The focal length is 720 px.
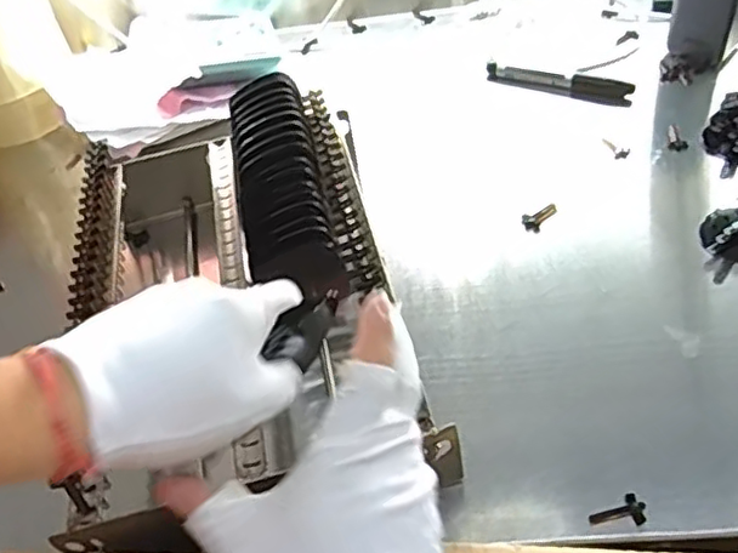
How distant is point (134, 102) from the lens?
79.9 centimetres

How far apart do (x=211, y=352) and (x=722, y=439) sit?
11.64 inches

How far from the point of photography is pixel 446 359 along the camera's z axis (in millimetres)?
464

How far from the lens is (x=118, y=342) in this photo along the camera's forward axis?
11.16 inches

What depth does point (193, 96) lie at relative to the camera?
67.1 cm

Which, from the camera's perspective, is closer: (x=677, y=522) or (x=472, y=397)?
(x=677, y=522)

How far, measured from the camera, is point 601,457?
1.340ft

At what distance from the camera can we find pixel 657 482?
0.394m

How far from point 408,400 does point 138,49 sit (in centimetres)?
62.1

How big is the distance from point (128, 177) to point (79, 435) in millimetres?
357

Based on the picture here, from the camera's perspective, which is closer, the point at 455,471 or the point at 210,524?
the point at 210,524

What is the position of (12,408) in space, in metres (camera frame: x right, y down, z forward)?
(-0.123, 0.046, 0.249)

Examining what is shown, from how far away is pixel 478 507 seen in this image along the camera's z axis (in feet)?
1.289

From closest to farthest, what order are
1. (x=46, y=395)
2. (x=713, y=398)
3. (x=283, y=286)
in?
1. (x=46, y=395)
2. (x=283, y=286)
3. (x=713, y=398)

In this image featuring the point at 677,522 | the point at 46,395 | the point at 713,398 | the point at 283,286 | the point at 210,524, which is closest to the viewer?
the point at 46,395

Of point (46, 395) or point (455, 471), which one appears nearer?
point (46, 395)

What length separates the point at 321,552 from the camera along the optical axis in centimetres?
26.6

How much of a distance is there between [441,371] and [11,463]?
10.58 inches

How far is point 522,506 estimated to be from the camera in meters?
0.393

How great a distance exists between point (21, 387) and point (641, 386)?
34.1 cm

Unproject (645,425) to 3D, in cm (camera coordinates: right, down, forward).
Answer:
(16.1, 8.7, 41.9)

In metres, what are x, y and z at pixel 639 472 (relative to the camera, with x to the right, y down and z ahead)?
(0.150, 0.109, 0.398)

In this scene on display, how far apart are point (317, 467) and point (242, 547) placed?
0.140 feet
